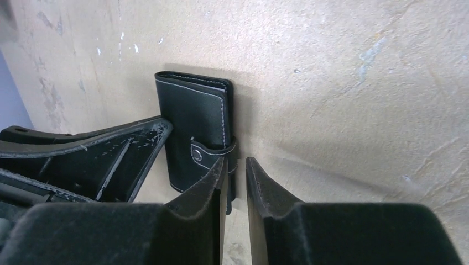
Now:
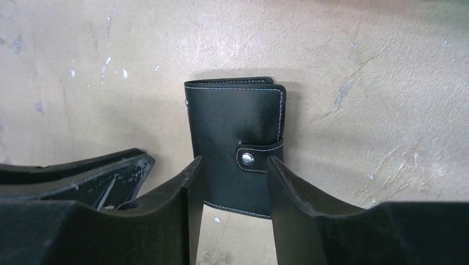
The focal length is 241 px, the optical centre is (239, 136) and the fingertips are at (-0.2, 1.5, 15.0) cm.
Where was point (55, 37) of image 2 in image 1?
[82, 16]
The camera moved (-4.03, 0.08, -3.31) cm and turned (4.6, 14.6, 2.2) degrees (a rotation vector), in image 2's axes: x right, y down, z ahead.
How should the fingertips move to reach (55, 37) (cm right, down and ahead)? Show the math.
Same point in image 1: (82, 16)
Lens distortion: small
Without the rotation = (82, 16) rotated by (-4.6, -14.6, -2.2) degrees = (-21, 23)
Shift in x = -21 - 55 = -76 px
Pixels from centre = -21 - 239 = -260 px
Depth = (focal length * move right - pixels from centre * move ahead) / shift = (241 * (-4.03) - (-260) * (-3.31)) / (-76) = (-971.23 - 860.6) / (-76) = -1831.83 / (-76) = 24.1 cm
Right of the camera: about -18.7 cm
Down from the camera: about -10.1 cm
Offset = (right, down, depth) - fingertips = (-18.7, -10.1, 24.1) - (-0.2, 1.5, 15.0) = (-18.5, -11.6, 9.1) cm
Between the fingers? no
